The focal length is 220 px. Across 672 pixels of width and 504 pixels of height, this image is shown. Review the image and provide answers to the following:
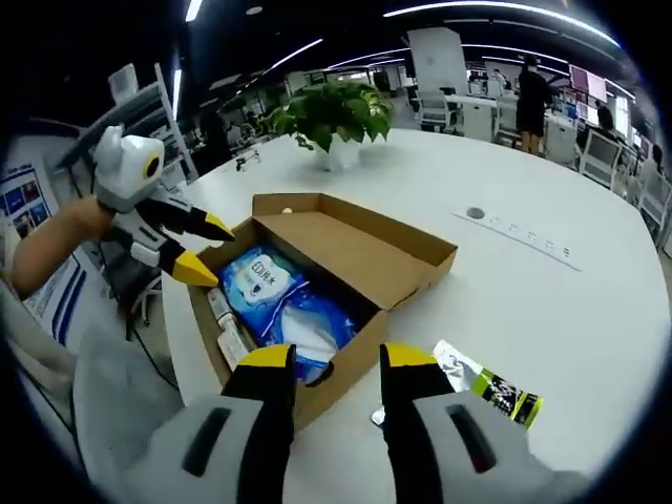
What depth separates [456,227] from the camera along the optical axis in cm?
36.0

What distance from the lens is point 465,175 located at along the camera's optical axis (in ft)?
1.631

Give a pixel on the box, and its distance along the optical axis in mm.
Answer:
(357, 352), 173 mm

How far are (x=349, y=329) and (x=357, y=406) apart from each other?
89mm

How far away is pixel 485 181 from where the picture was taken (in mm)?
459

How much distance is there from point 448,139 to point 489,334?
840 mm

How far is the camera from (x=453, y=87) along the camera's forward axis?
3545mm

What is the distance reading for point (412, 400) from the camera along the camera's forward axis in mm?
51

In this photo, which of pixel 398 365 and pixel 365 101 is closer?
pixel 398 365

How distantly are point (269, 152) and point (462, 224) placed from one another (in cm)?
119.7

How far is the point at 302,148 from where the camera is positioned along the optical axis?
106.7cm

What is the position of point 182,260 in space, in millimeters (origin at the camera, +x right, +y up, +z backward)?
(-146, -12, -172)

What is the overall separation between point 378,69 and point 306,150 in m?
5.660

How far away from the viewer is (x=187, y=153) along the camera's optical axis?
1.629 metres

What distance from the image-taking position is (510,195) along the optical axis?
393 millimetres

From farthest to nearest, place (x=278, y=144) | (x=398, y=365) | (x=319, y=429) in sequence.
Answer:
1. (x=278, y=144)
2. (x=319, y=429)
3. (x=398, y=365)

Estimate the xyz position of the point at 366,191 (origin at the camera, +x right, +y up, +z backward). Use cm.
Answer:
(7.4, 14.0, -53.1)

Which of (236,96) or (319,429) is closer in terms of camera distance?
(319,429)
